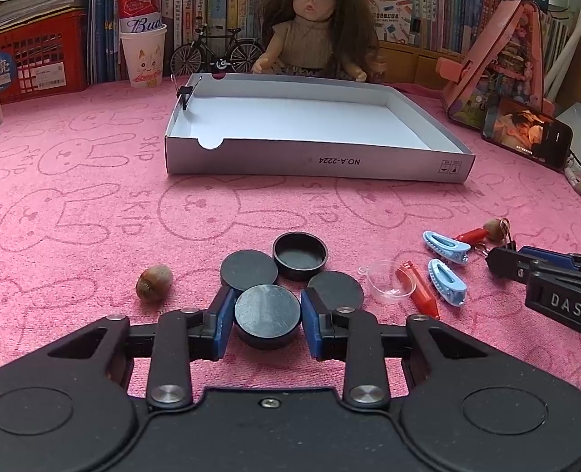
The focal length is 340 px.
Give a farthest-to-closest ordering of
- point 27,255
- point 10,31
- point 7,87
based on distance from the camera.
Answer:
point 7,87, point 10,31, point 27,255

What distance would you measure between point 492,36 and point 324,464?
0.61 m

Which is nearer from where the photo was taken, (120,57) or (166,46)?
(120,57)

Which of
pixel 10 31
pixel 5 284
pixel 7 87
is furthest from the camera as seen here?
pixel 7 87

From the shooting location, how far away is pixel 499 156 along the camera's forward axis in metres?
0.43

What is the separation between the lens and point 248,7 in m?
0.51

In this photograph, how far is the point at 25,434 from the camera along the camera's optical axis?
0.124 ft

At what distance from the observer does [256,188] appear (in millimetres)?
277

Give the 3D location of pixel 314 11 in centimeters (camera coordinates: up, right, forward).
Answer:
(34.3, 4.2, 43.7)

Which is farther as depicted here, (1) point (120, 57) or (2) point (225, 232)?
(1) point (120, 57)

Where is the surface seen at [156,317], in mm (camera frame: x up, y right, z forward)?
(-45, -73, 171)

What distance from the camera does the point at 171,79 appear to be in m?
0.52

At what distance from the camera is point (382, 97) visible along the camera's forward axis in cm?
49.0

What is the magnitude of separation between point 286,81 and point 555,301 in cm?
43.7

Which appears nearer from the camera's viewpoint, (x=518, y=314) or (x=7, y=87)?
(x=518, y=314)

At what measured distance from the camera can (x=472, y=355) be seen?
78 millimetres

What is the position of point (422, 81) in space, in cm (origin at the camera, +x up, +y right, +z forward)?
(32.0, 28.5, 62.5)

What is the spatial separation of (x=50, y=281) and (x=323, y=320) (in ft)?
0.57

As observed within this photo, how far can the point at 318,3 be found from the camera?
1.408 feet

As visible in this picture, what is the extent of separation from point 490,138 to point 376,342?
0.52 metres

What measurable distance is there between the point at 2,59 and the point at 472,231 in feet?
2.46

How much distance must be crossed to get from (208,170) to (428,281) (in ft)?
0.65

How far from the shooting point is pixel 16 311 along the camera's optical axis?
15.1cm
